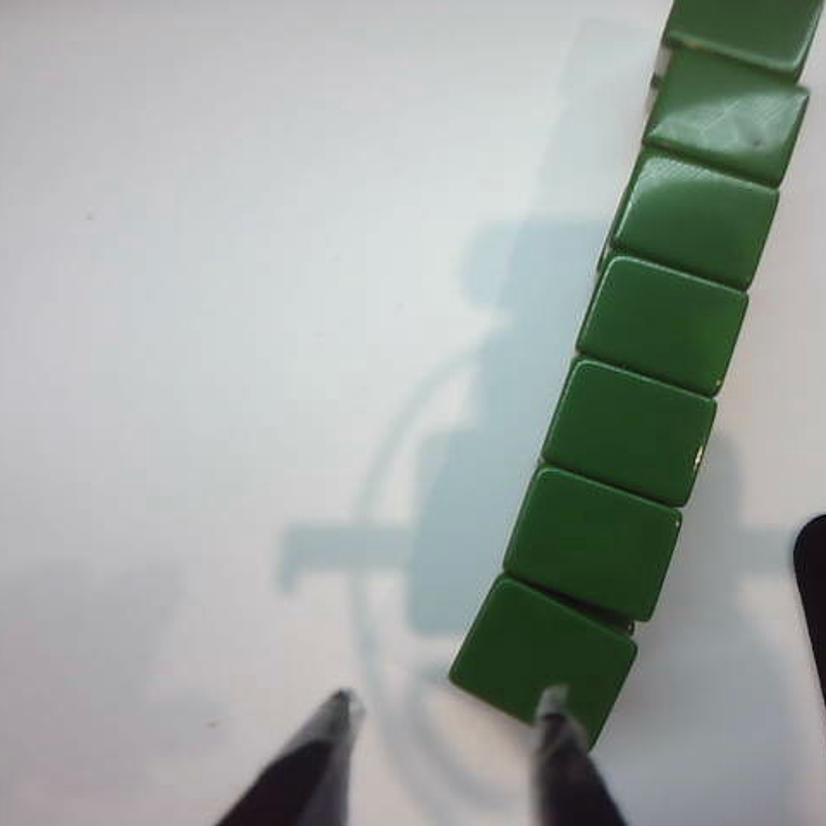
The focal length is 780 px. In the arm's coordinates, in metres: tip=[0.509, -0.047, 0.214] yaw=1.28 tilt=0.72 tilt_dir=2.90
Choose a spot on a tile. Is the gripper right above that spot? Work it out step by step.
Tile: at (529, 644)
Where the gripper would land: (502, 647)
Error right in the image ≈ 0.008 m
Error up in the image ≈ 0.000 m
Image right, in the arm's axes = (cos(yaw), sin(yaw)) = (cos(1.28), sin(1.28)) = (0.287, 0.958)
Image up, in the arm's axes = (-sin(yaw), cos(yaw)) = (-0.958, 0.287)
Move = error right × image right + error up × image up = 0.008 × (0.287, 0.958) + 0.000 × (-0.958, 0.287) = (0.002, 0.008) m
Goal = tip + move = (0.509, -0.047) + (0.002, 0.008) = (0.511, -0.039) m
Length of the move = √(0.002² + 0.008²) = 0.008 m
Lined up (within 0.02 m)? 0.008 < 0.02, so yes
